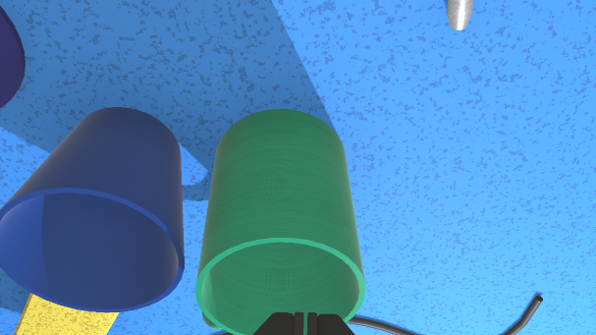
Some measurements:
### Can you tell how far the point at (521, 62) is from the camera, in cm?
Maybe 28.8 cm.

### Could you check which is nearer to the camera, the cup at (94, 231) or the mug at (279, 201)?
The mug is closest.

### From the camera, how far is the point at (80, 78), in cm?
28.7 cm or so.

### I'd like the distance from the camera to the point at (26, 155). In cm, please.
Maybe 32.0 cm.

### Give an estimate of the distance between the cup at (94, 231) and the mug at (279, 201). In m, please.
About 0.130 m, straight-line.

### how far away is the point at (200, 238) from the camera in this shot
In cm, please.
It's roughly 37.0 cm from the lens.

